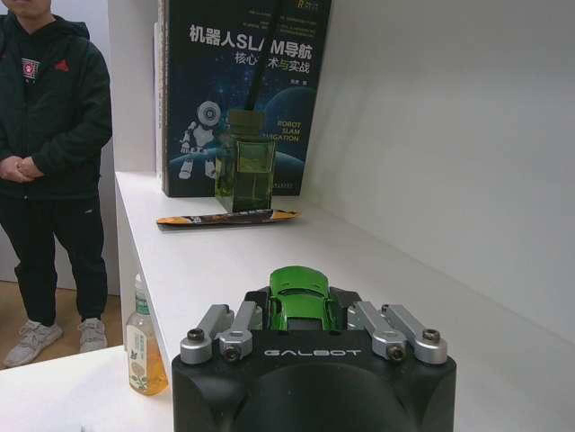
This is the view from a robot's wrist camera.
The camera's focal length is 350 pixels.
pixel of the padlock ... not in the image
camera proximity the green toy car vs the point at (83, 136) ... the green toy car
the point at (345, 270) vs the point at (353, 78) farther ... the point at (353, 78)
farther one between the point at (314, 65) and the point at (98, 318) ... the point at (98, 318)
